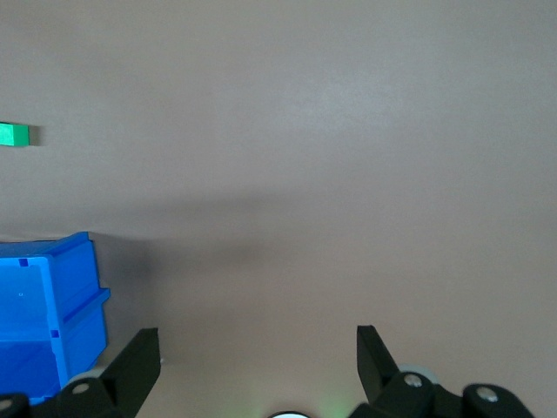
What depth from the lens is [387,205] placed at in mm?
605

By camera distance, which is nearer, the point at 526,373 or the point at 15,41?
the point at 15,41

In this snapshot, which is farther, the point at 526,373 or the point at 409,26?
the point at 526,373

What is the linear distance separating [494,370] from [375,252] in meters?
0.347

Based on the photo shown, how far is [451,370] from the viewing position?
66.5 cm

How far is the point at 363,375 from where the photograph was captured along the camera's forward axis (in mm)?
136

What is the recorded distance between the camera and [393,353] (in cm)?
66.3

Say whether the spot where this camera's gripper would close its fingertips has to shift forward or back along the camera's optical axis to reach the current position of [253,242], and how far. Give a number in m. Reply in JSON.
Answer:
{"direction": "forward", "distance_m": 0.466}

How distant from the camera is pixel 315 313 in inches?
25.71

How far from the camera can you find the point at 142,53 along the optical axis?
1.875 ft

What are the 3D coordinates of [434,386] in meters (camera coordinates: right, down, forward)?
(0.047, 0.054, 0.102)

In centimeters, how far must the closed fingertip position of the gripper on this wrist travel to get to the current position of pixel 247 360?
57.3

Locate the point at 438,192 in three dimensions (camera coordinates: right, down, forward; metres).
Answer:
(0.280, -0.033, 0.597)

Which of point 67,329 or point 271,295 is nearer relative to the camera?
point 67,329

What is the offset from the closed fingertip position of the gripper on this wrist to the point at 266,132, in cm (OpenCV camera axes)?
(-1.4, -19.5, 42.5)

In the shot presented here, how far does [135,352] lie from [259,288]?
0.530 meters

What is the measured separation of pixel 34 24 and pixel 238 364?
2.369 feet

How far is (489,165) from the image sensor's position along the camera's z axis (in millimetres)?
584

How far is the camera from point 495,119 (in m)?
0.568

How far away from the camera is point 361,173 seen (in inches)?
23.48

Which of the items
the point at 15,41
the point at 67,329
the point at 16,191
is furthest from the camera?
the point at 16,191

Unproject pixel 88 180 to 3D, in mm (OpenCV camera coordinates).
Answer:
(-357, -55, 620)

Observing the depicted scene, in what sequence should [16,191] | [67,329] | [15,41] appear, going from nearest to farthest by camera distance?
[67,329] < [15,41] < [16,191]

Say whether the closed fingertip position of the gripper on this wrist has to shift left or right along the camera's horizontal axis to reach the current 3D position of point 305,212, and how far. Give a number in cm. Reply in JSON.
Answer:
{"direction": "right", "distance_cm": 5.5}

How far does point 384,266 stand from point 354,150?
22.4 cm

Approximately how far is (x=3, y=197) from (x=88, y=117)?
0.765 ft

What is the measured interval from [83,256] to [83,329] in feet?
0.421
